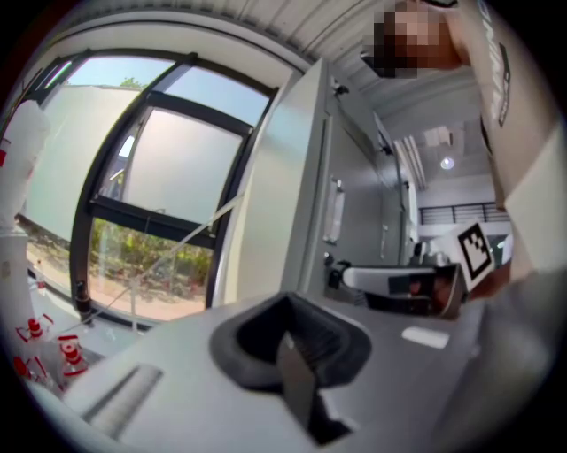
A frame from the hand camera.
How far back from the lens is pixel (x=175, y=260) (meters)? ~0.666 m
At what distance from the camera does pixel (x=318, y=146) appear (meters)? ~0.214 m
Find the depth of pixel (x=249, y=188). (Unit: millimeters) ~487 mm
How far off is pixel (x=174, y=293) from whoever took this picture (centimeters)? ~64.0 cm
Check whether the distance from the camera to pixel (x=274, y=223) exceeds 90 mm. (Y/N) Y
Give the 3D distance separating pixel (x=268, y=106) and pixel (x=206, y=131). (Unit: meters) ~0.597 m
